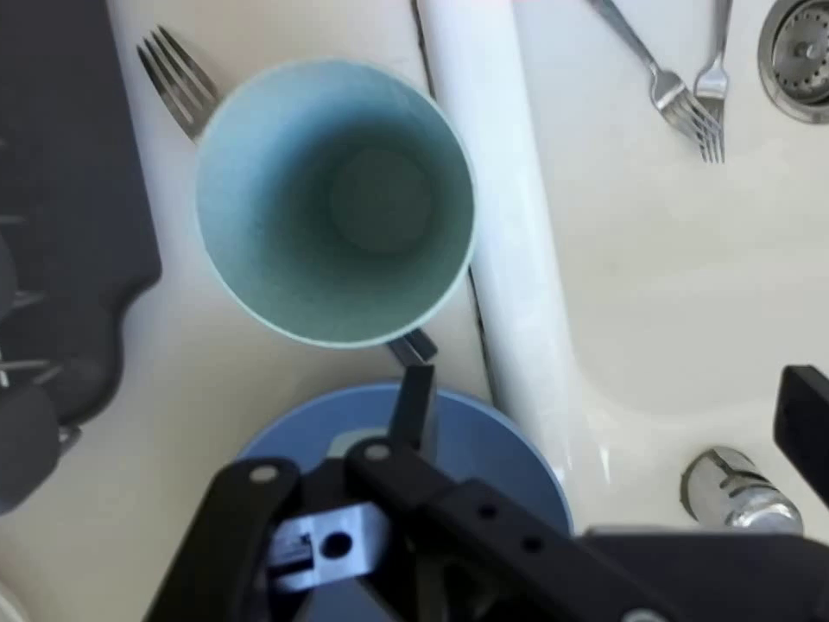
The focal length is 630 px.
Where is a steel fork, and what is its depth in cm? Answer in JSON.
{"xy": [195, 111], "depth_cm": 29.6}
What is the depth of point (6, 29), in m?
0.250
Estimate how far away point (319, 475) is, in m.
0.116
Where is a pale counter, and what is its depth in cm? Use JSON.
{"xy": [180, 414], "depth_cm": 33.5}
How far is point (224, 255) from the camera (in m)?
0.202
